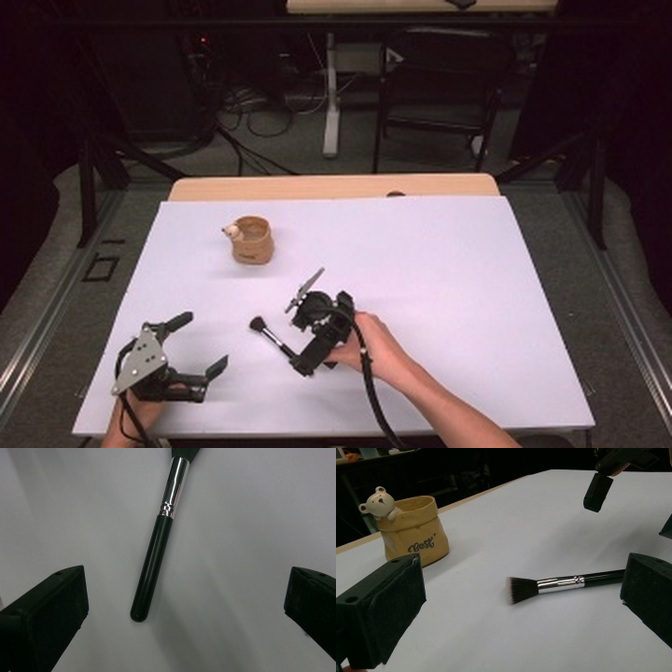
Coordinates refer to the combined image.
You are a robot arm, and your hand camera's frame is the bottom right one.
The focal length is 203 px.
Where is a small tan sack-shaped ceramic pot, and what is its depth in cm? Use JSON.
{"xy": [414, 532], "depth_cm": 24.6}
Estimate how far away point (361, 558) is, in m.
0.321
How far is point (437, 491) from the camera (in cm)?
170.2
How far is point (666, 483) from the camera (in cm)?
44.8
